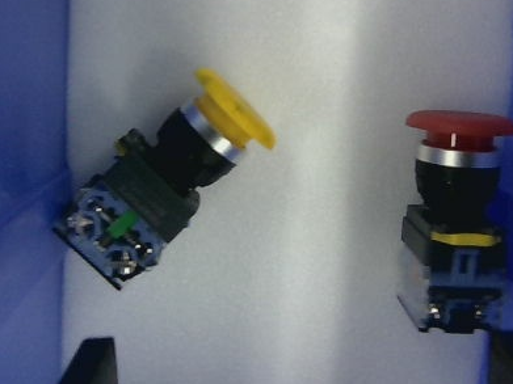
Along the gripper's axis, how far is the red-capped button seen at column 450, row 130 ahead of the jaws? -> 5.9 centimetres.
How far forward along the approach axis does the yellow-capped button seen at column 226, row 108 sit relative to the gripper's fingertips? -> 4.7 centimetres.
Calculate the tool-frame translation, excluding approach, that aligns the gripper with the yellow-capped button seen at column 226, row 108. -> 2.1 centimetres to the left and 5.9 centimetres up.
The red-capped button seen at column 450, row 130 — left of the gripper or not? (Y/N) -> N.
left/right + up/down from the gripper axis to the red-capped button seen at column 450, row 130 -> 5.7 centimetres to the right and 5.0 centimetres up.
